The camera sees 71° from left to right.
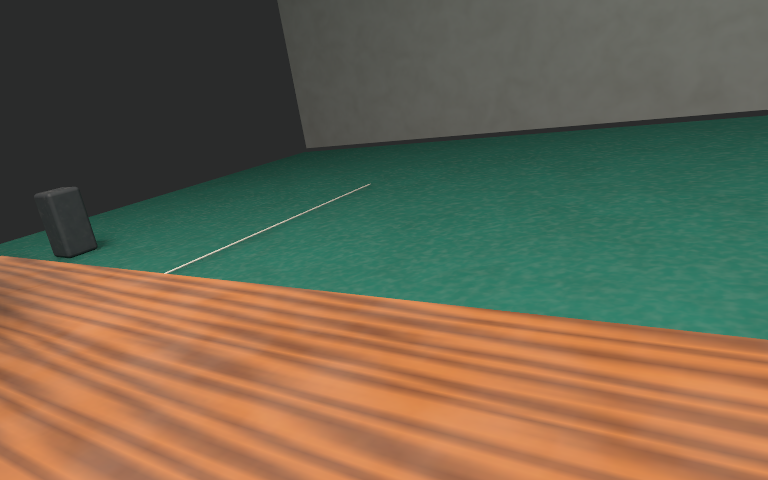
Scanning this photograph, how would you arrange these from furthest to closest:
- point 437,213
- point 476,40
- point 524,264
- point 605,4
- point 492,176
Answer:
point 476,40 > point 605,4 > point 492,176 > point 437,213 > point 524,264

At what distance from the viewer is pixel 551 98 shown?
653.4 cm

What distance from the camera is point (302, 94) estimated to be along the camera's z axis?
8.57m

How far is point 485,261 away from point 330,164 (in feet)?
14.14

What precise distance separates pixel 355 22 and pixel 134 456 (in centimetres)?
806.3

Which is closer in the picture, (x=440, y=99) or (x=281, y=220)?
(x=281, y=220)

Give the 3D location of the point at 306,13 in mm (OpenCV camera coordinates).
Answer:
(-1152, -3368, 8030)

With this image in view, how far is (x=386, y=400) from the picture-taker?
0.24 meters

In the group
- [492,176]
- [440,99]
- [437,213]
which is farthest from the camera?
[440,99]

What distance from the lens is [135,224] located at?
192.53 inches

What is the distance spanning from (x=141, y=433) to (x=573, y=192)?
11.819 ft

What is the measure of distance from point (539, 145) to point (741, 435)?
565.0 cm

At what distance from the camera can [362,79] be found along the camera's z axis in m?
7.88

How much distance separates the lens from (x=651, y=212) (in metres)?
2.91

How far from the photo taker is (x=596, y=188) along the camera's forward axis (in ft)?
11.68

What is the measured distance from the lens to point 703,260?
221.1cm

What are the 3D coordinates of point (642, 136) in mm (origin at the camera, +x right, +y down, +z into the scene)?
(2445, -979, 5109)

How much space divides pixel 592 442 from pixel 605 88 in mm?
6718

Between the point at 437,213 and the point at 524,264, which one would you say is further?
the point at 437,213

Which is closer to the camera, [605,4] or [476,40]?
[605,4]

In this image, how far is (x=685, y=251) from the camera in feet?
7.64

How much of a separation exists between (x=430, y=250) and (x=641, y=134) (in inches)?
134.35

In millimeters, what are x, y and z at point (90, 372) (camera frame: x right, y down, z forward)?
(-169, 76, 311)
